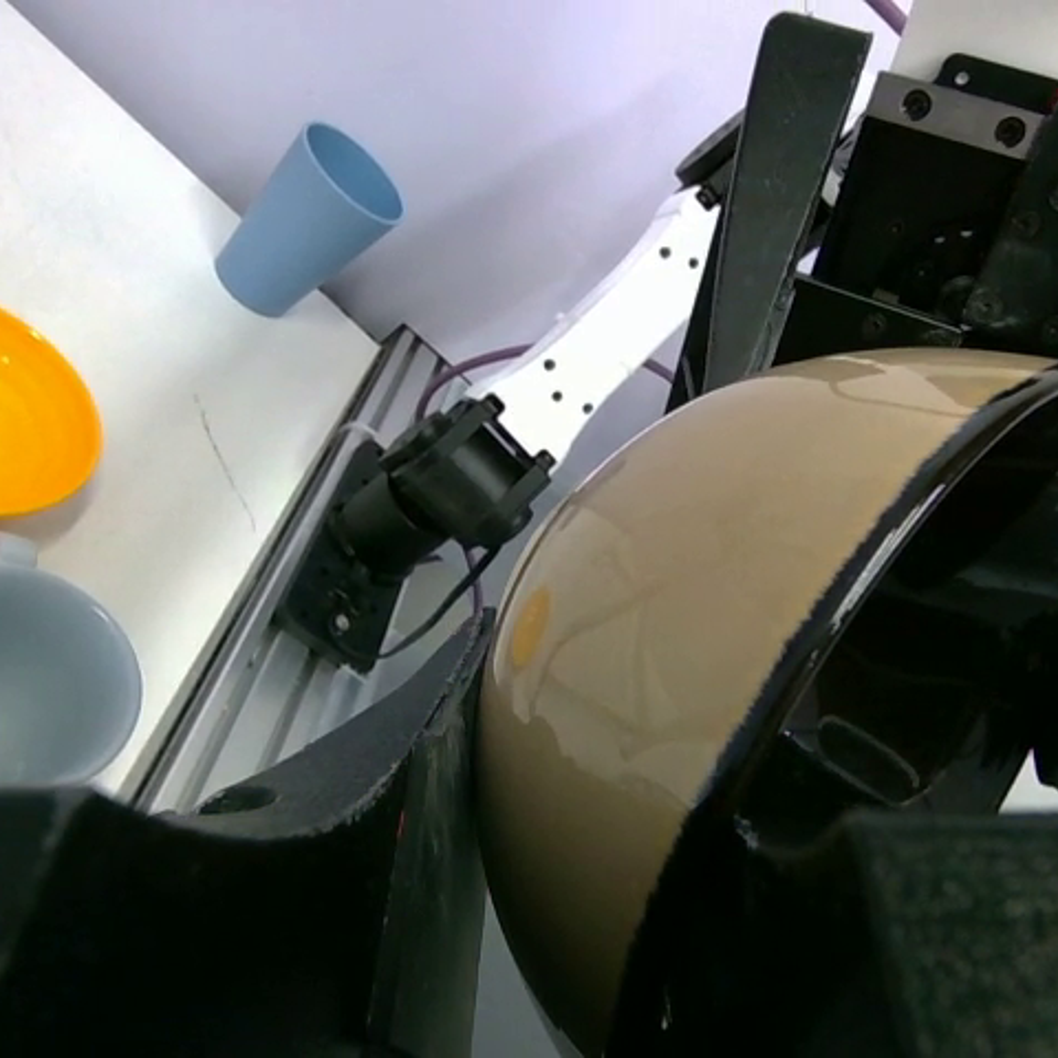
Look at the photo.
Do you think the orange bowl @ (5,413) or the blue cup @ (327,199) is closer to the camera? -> The orange bowl.
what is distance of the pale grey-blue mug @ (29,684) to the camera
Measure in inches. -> Roughly 12.9 in.
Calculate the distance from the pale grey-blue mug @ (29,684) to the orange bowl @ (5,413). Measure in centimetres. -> Roughly 16.0 cm.
